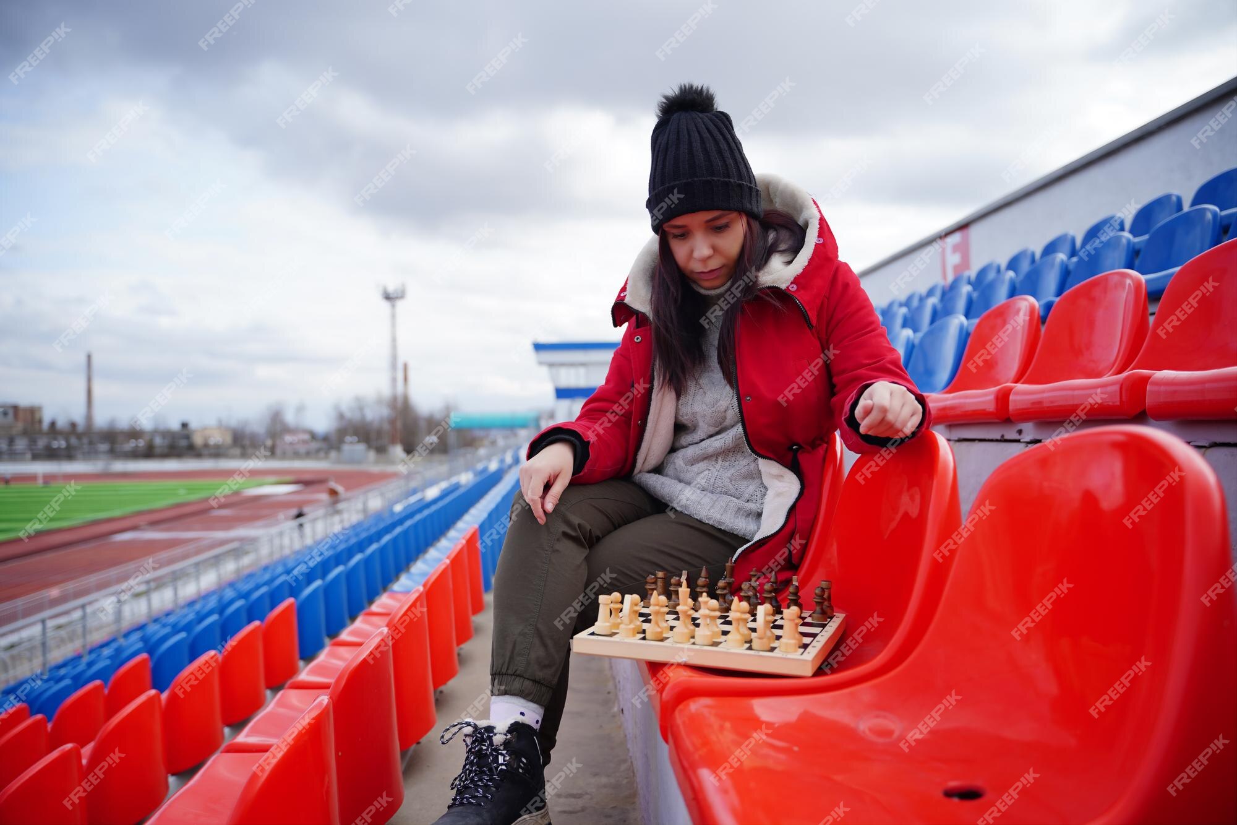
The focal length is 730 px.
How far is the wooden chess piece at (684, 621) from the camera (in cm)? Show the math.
Opposite edges: (688, 600), (685, 643)
Real size ≈ 7.3 cm
Apparent size = √((688 - 685)² + (643 - 600)²) = 43 px
Distance from the camera = focal length × real size / apparent size = 730 × 7.3 / 43 = 123.9 cm
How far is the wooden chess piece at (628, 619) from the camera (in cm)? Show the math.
Opposite edges: (634, 594), (629, 638)
Real size ≈ 7.8 cm
Apparent size = √((634 - 629)² + (638 - 594)²) = 44 px
Distance from the camera = focal length × real size / apparent size = 730 × 7.8 / 44 = 129.4 cm
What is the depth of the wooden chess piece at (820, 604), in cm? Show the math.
Opposite edges: (827, 580), (821, 622)
Real size ≈ 7.2 cm
Apparent size = √((827 - 821)² + (622 - 580)²) = 42 px
Distance from the camera = focal length × real size / apparent size = 730 × 7.2 / 42 = 125.1 cm
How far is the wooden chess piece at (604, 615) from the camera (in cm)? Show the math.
Opposite edges: (603, 595), (603, 635)
Real size ≈ 7.1 cm
Apparent size = 635 - 595 = 40 px
Distance from the camera = focal length × real size / apparent size = 730 × 7.1 / 40 = 129.6 cm
